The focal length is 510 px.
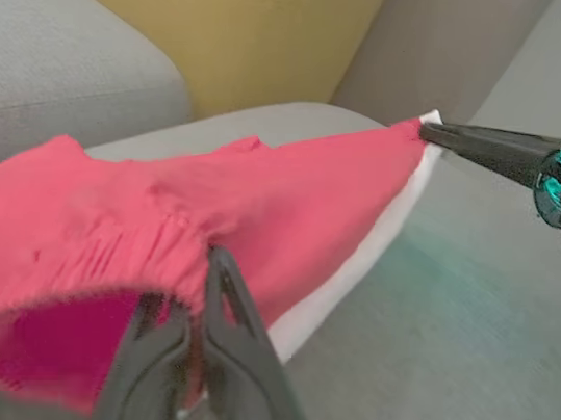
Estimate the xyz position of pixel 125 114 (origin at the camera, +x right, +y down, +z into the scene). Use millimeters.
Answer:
(-177, -110, 567)

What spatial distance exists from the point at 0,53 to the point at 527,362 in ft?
1.673

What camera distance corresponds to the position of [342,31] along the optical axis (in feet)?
2.512

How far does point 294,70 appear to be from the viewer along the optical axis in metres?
0.744

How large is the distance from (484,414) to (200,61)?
52.9 cm

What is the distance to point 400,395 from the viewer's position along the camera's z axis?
27.6cm

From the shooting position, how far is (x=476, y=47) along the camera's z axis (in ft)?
2.663

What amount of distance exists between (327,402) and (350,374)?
2.7cm

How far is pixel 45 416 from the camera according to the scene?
0.184 meters

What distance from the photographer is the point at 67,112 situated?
19.58 inches

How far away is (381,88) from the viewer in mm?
885

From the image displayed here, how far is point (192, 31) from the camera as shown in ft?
2.140

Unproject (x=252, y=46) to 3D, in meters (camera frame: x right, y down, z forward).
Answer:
(-0.038, -0.214, 0.673)

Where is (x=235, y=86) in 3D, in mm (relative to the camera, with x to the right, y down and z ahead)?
(-62, -169, 703)

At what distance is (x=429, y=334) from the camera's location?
333 mm

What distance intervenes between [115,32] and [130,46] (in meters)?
0.028
